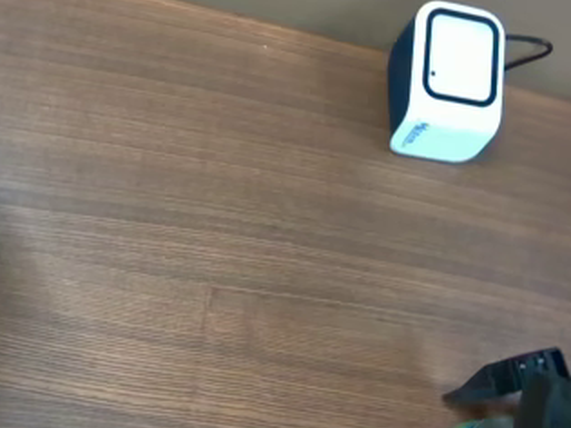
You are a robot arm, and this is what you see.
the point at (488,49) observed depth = 540 mm.
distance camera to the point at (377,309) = 497 mm.
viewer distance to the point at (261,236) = 492 mm.
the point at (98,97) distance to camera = 497 mm.
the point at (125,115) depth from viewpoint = 499 mm.
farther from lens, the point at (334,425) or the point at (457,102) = The point at (457,102).
